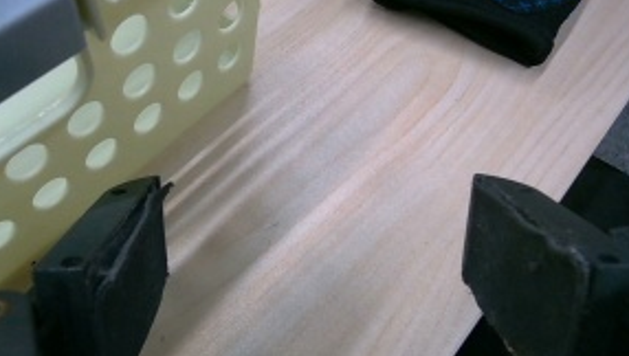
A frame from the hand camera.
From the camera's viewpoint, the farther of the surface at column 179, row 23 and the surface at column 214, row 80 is the surface at column 214, row 80.
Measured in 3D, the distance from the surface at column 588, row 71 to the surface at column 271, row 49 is 116 mm.
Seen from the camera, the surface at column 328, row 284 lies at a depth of 130 mm.
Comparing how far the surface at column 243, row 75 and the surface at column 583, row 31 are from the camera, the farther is the surface at column 583, row 31.
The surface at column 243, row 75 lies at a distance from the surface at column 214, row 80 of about 16 mm.
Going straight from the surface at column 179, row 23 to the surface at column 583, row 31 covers 162 mm.
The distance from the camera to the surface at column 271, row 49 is 167 mm.
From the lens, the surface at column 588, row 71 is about 181 mm away.
